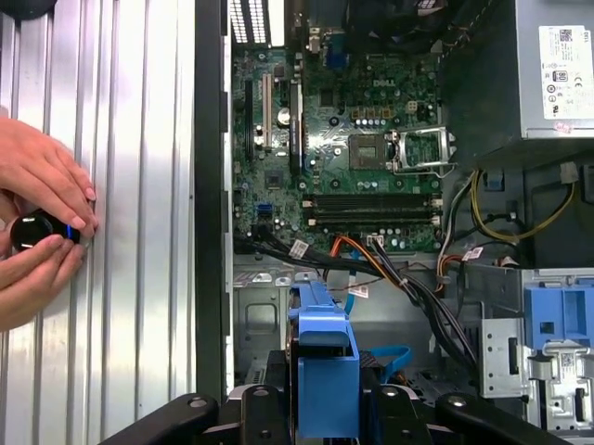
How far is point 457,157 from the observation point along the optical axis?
41.0cm

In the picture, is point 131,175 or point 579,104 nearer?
point 579,104

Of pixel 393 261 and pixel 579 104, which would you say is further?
pixel 393 261

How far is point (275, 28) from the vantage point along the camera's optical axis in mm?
408

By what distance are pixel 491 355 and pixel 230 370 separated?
0.664 feet

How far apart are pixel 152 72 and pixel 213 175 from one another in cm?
26.7

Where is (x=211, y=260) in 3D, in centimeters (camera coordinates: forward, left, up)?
(27.2, 6.2, -2.5)

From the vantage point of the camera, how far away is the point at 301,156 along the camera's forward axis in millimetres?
424

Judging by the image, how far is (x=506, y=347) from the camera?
0.936 feet

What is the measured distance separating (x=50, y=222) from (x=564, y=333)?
497 millimetres

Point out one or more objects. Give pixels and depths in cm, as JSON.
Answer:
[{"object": "motherboard", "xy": [353, 158], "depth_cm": 43.9}, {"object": "slatted table", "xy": [139, 278], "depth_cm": 44.5}]

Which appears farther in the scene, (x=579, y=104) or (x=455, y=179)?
(x=455, y=179)

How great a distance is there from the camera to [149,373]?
1.442 feet

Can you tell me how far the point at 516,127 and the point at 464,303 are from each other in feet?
0.594

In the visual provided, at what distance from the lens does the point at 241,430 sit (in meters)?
0.091

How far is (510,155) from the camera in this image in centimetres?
35.5

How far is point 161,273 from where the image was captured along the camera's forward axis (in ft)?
1.460

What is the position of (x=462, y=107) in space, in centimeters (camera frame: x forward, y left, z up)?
(40.0, -18.4, 13.1)
